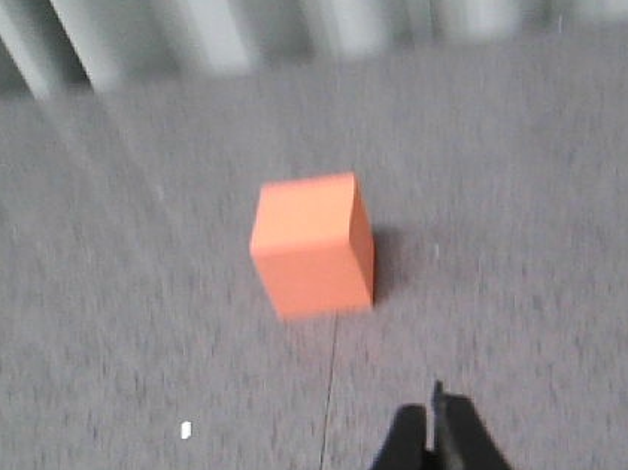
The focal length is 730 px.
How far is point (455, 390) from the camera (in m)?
0.405
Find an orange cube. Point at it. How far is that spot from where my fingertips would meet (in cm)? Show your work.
Where the fingertips would meet: at (440, 455), depth ≈ 11.7 cm
Orange cube: at (312, 240), depth ≈ 42.0 cm
Forward = object depth − fingertip depth = 42.0 − 11.7 = 30.3 cm
Right of the fingertips ≈ -6.6 cm
Down from the fingertips ≈ -4.0 cm
Straight-line distance = √(forward² + right² + down²) = √(30.3² + (-6.6)² + (-4.0)²) = 31.3 cm
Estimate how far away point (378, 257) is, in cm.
49.1
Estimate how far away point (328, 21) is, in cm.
71.3
